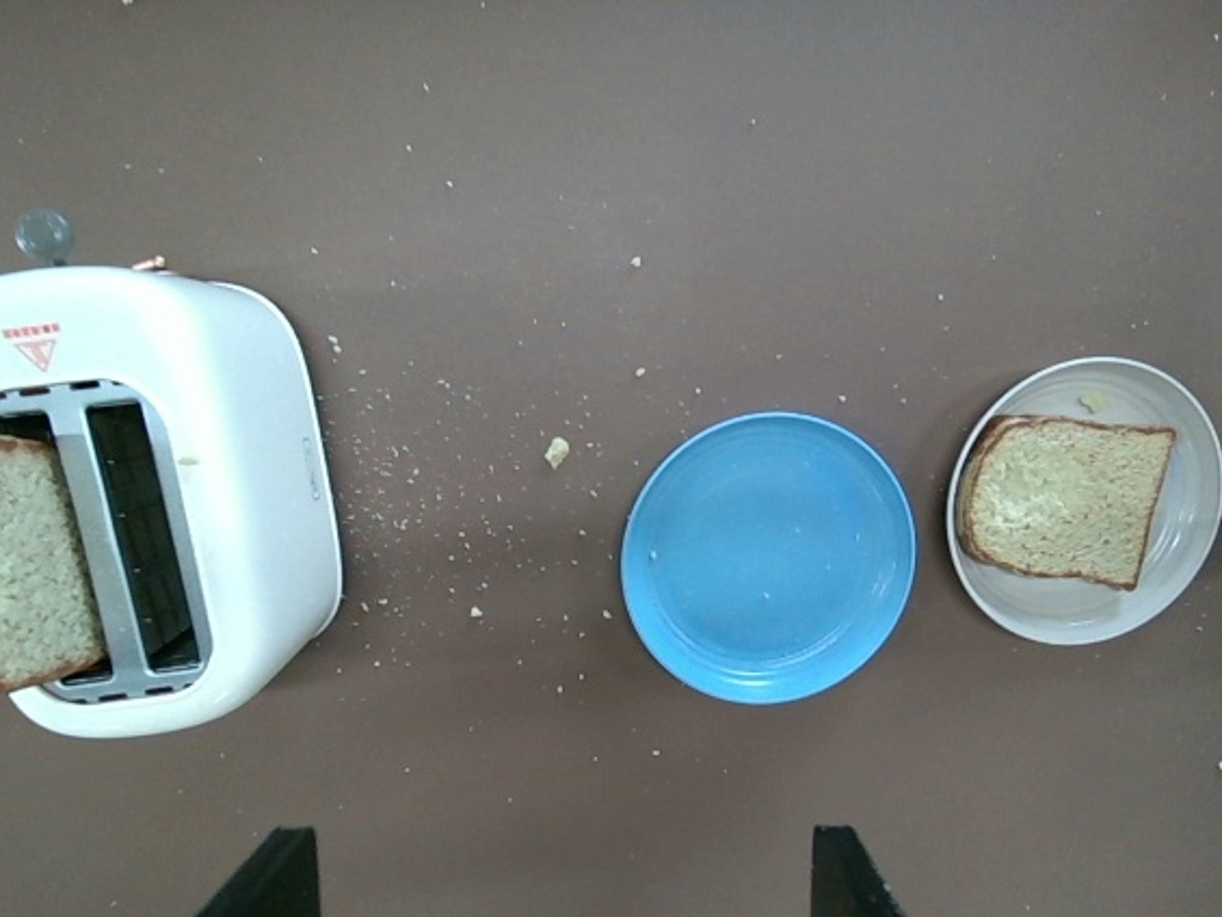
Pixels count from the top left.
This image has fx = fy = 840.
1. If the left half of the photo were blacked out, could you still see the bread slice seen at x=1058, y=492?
yes
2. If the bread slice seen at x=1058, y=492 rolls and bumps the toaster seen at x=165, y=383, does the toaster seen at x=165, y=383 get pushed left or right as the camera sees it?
left
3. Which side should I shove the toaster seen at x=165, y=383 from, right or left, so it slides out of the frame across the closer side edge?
right
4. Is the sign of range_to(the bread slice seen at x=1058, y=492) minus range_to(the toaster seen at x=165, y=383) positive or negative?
positive
